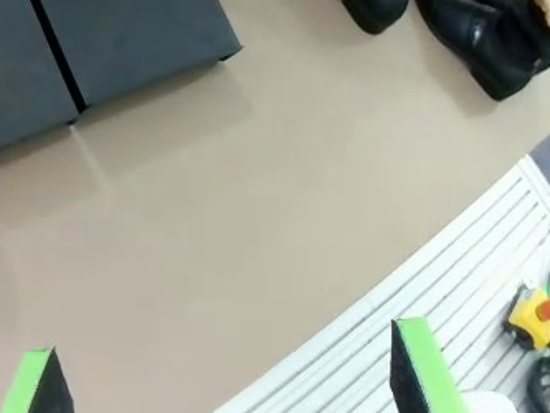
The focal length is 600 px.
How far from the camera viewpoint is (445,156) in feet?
2.857

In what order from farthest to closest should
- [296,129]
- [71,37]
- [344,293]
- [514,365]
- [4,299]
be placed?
1. [514,365]
2. [296,129]
3. [344,293]
4. [71,37]
5. [4,299]

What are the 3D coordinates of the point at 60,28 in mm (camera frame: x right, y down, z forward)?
(-226, -188, 590)

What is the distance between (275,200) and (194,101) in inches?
6.18

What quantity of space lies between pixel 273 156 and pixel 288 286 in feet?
0.541

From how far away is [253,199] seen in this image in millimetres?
711

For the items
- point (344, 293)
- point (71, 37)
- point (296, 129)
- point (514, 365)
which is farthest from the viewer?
point (514, 365)

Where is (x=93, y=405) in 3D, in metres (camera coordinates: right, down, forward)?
(-0.177, 0.200, 0.555)

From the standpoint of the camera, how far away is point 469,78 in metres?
0.961

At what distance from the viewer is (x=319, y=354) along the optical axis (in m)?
0.828

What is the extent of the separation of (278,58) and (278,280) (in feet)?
1.015

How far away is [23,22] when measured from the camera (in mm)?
568

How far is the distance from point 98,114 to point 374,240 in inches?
14.76

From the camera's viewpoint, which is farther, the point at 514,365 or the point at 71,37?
the point at 514,365

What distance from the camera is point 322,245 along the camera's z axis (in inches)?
28.66

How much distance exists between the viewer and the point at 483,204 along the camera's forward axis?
1059mm

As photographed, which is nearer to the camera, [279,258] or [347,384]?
[279,258]

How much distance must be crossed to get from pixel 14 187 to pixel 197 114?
0.785 feet

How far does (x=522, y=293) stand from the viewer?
3.257 ft

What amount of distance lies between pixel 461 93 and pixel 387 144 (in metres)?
0.208

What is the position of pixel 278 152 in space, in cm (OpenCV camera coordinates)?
(0.5, -6.7, 74.9)

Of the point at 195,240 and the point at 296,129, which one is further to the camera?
the point at 296,129

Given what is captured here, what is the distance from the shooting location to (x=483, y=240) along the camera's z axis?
102.9cm
